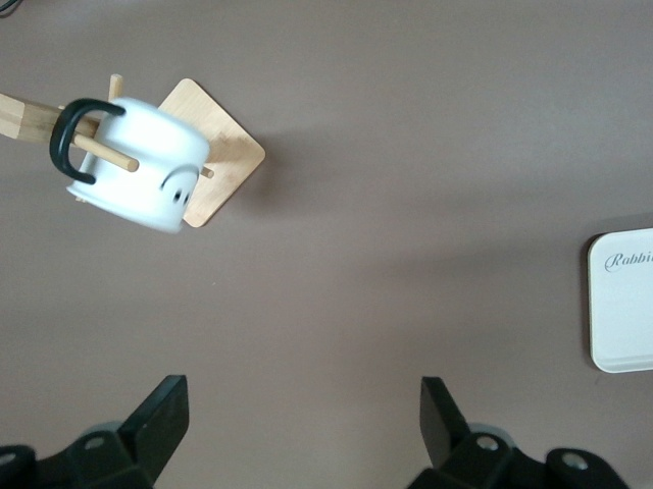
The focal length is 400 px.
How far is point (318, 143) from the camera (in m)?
0.58
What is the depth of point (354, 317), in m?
0.62
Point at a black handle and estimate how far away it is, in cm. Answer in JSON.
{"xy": [80, 107], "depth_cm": 28.3}
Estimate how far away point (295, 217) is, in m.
0.60
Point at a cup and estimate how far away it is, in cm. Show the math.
Location: (150, 196)
Edges: (105, 210), (145, 103)
Apparent span = sqrt((145 - 105)^2 + (210 - 103)^2) = 114 px
Actual span ≈ 9.0 cm
Depth = focal length * actual span / apparent span = 400 * 9.0 / 114 = 31.6 cm
